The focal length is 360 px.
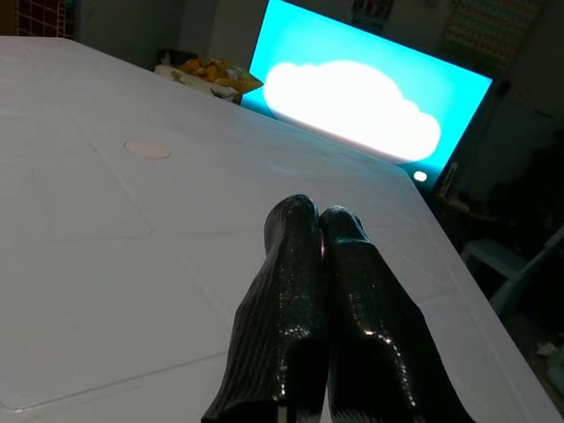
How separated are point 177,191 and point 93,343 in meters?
0.176

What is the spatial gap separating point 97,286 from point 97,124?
0.864 feet

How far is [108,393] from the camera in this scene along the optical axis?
0.154m

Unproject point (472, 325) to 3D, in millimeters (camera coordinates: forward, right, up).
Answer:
(300, 159, -98)

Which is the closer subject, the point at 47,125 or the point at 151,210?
the point at 151,210

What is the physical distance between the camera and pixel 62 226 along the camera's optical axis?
0.236 m

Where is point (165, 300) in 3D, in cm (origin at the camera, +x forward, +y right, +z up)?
(21.1, -6.9, -5.4)

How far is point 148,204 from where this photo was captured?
29.3 centimetres

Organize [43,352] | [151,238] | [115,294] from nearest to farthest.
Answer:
[43,352] → [115,294] → [151,238]

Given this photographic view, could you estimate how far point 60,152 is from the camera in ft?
1.053

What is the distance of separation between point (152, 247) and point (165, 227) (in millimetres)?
28

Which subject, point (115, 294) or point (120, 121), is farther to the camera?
point (120, 121)

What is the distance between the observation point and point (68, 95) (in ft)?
1.478

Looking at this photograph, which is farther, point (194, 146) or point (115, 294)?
point (194, 146)

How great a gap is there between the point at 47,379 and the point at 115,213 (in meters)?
0.138

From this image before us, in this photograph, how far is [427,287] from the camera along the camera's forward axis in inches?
13.00

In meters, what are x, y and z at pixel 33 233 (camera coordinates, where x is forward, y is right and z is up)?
(0.221, -0.155, -0.015)

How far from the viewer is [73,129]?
37.0cm

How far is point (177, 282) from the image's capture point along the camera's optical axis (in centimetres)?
22.7

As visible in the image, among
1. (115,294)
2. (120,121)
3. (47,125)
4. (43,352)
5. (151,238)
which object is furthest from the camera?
(120,121)

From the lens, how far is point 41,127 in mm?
353

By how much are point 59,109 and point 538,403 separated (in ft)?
1.691

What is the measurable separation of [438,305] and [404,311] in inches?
11.02
